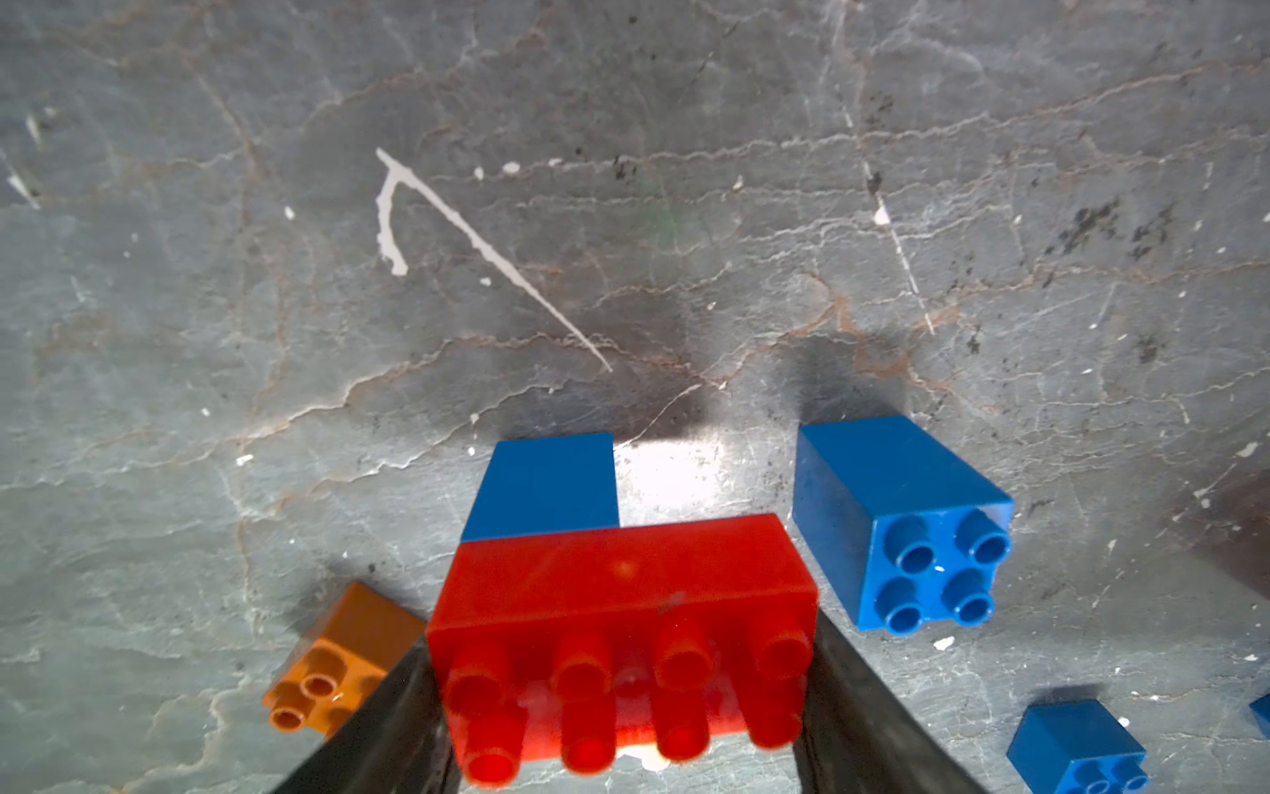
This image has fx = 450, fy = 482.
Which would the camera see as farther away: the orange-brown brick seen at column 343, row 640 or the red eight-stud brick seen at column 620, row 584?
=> That's the orange-brown brick.
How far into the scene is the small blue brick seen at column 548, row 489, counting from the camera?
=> 10.2 centimetres from the camera.
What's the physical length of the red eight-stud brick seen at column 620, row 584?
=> Probably 6.1 centimetres.
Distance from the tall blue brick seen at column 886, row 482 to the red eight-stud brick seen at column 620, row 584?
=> Roughly 6.7 centimetres.
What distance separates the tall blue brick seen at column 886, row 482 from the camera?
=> I'd estimate 10.2 centimetres.
